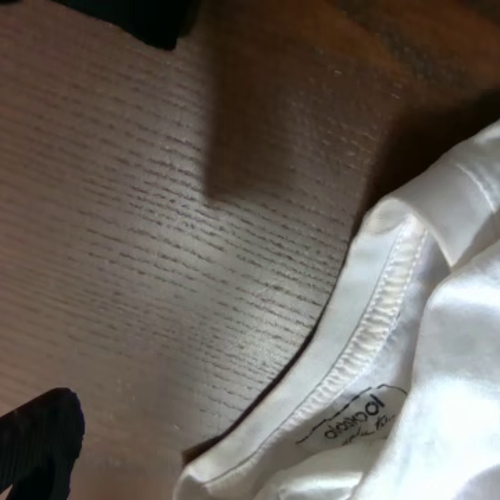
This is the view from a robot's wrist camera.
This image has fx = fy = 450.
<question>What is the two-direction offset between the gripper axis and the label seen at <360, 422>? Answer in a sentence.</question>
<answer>In the gripper frame, pointing the fingers straight at the label seen at <360, 422> calls for a shift of 1.0 inches right and 2.5 inches down.</answer>
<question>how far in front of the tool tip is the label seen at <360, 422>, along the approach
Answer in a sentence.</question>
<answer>In the pointing direction, the distance still to close between the jaws and the label seen at <360, 422> is 2.2 inches.</answer>
